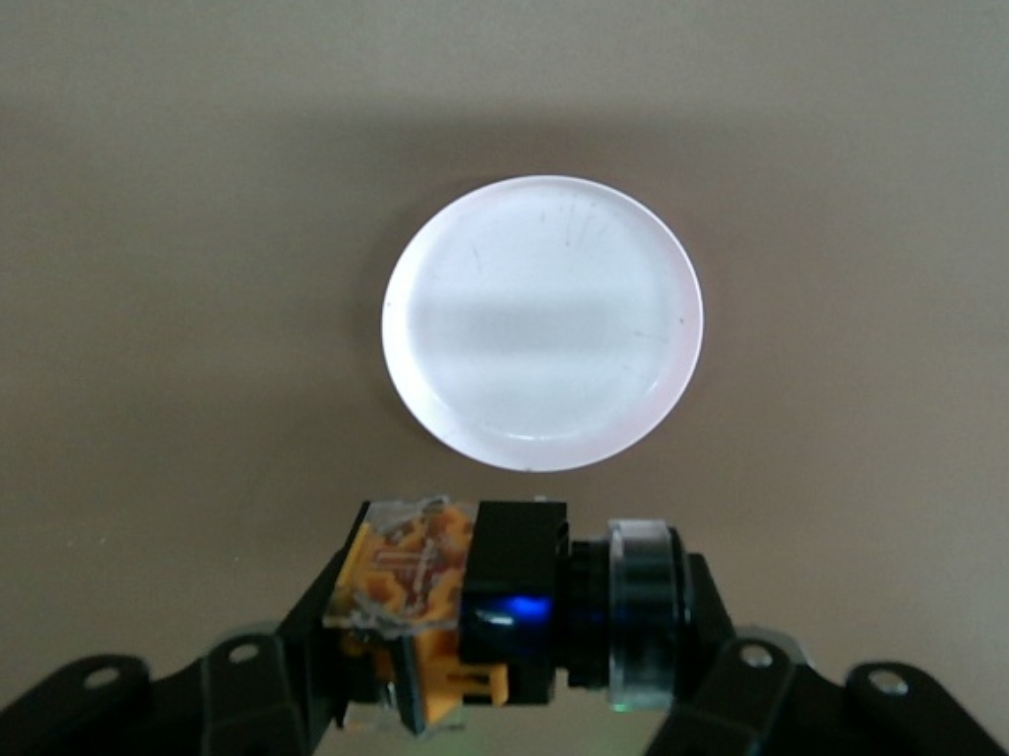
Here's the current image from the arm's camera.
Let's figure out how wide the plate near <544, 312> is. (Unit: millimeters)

185 millimeters

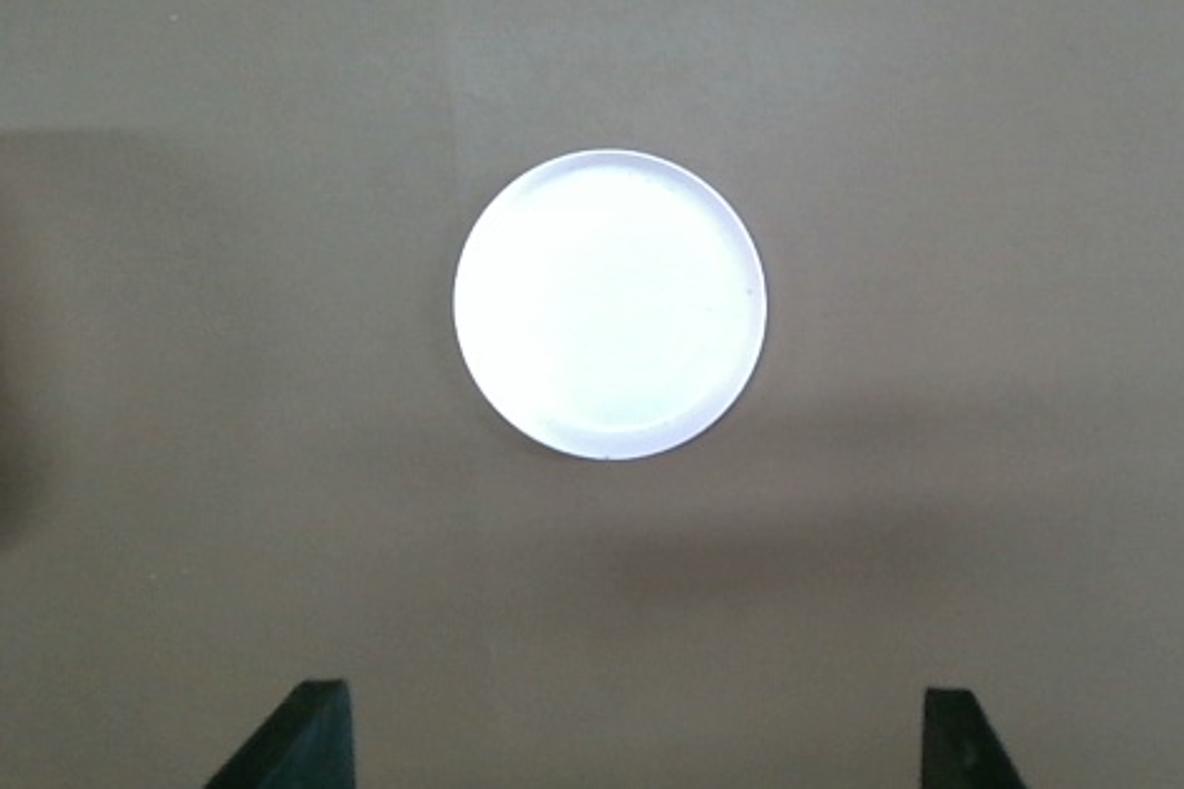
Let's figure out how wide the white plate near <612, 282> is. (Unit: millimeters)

185 millimeters

